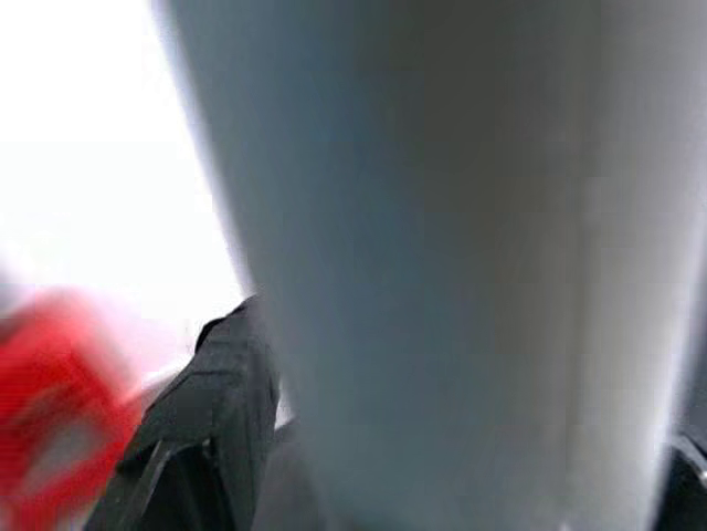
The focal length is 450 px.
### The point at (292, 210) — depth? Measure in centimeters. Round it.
5 cm

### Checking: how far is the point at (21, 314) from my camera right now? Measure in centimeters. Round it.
81 cm

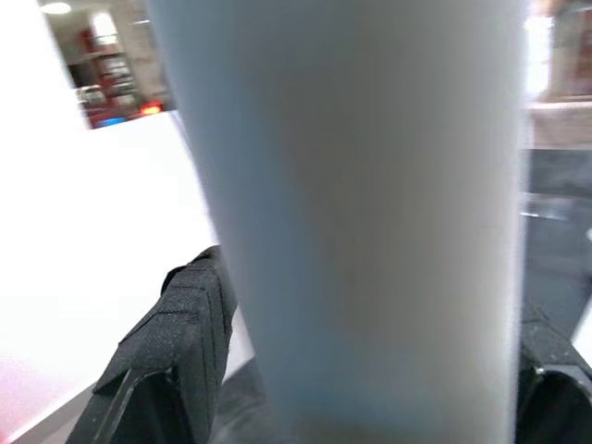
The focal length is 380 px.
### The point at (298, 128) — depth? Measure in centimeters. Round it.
4 cm

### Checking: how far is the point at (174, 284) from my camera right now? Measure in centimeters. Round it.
7 cm

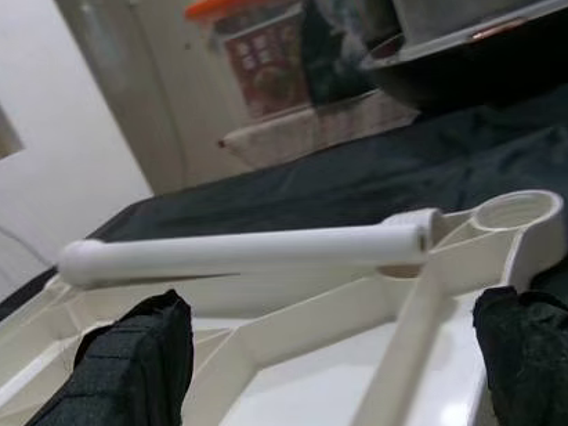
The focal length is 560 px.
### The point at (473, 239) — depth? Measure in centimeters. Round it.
31 cm

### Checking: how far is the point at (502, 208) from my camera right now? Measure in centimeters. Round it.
35 cm

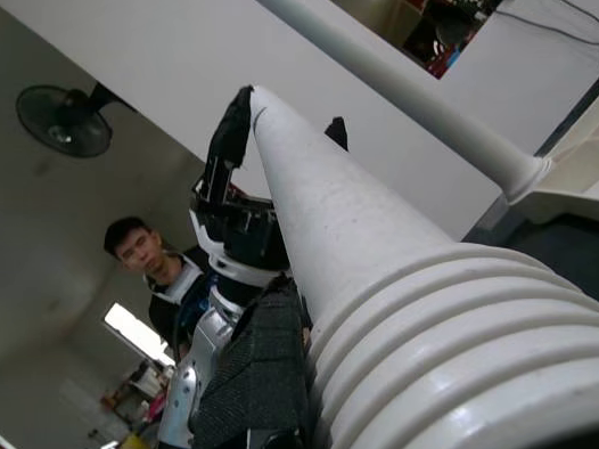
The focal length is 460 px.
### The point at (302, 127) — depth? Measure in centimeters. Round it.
22 cm

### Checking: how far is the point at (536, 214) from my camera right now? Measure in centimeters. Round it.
45 cm

